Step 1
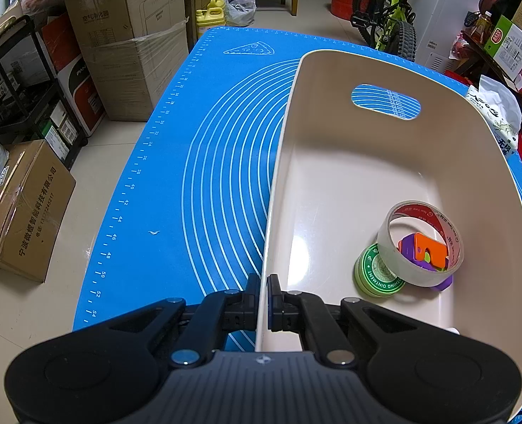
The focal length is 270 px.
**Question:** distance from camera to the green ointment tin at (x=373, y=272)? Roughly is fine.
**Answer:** About 206mm

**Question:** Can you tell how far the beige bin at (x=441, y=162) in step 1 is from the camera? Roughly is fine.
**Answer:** About 256mm

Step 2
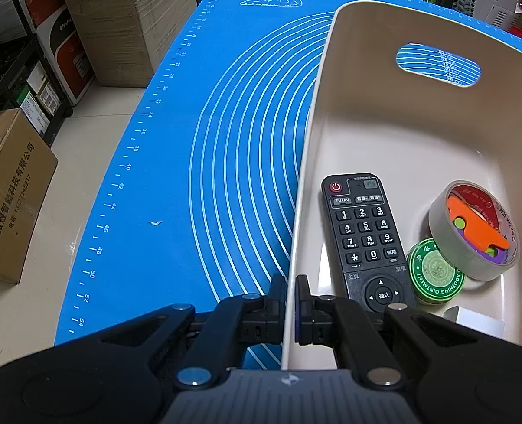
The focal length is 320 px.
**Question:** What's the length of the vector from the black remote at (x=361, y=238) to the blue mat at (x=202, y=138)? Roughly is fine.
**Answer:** About 161mm

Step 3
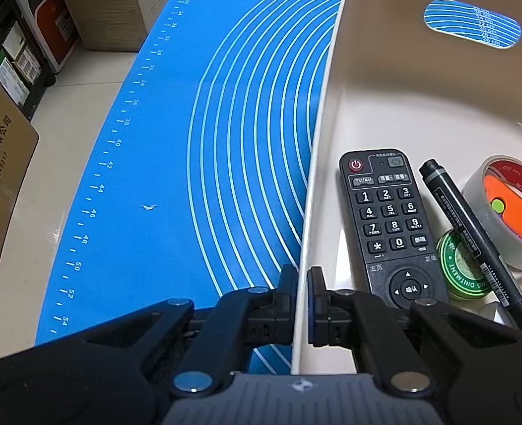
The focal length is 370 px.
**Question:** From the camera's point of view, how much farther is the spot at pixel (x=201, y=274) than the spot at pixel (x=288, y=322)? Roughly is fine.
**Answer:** About 132mm

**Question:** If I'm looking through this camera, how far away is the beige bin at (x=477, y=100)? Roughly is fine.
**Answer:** About 258mm

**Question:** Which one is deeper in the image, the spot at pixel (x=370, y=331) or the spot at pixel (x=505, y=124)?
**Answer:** The spot at pixel (x=505, y=124)

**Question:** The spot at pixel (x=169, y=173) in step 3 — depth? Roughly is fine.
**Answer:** About 259mm

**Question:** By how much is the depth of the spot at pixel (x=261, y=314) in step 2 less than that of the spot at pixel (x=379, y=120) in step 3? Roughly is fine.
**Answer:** 163mm

